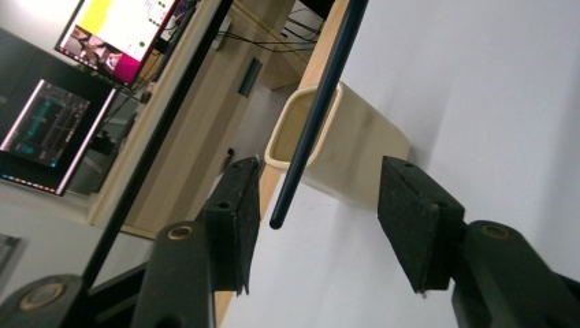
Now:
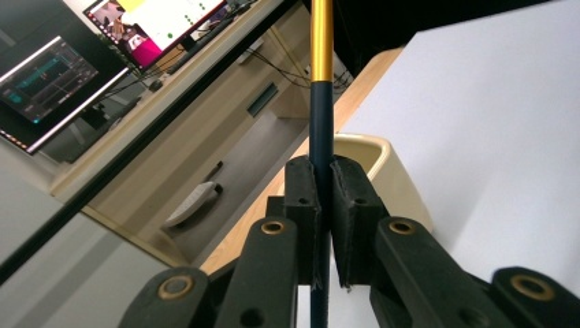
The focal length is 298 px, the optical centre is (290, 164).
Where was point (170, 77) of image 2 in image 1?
[156, 84]
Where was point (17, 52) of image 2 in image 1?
[12, 107]
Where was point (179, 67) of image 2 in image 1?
[161, 72]
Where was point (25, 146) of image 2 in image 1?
[53, 190]
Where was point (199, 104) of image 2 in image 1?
[191, 101]
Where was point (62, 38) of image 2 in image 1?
[45, 81]
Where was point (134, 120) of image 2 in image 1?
[138, 136]
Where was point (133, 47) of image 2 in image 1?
[112, 67]
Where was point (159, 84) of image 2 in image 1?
[148, 94]
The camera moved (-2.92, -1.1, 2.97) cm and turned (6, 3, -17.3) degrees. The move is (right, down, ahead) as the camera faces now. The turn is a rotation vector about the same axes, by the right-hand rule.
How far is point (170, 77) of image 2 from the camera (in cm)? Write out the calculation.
Match in image 1: (156, 84)
Lens distortion: small
Without the rotation = (156, 84) rotated by (-6, -3, 17.3) degrees = (167, 77)
Disparity in x = 167 - 170 = -3 px, too small to triangulate
Depth ≈ 143.8 cm
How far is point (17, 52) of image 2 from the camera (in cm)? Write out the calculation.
Match in image 1: (12, 107)
Lens distortion: small
Without the rotation = (12, 107) rotated by (-6, -3, 17.3) degrees = (17, 53)
Disparity in y = 53 - 52 = 1 px, too small to triangulate
Depth ≈ 127.3 cm
